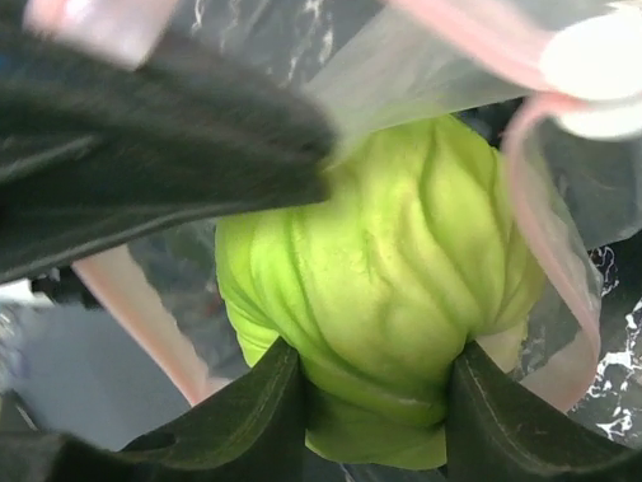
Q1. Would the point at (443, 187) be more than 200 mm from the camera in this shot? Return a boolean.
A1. False

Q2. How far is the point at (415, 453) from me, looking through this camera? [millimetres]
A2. 129 mm

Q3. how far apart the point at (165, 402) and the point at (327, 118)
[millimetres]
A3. 531 mm

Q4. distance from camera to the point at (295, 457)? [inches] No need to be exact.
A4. 4 in

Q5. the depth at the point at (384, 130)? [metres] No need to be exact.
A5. 0.12 m

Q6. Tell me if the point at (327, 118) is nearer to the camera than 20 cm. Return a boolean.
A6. True

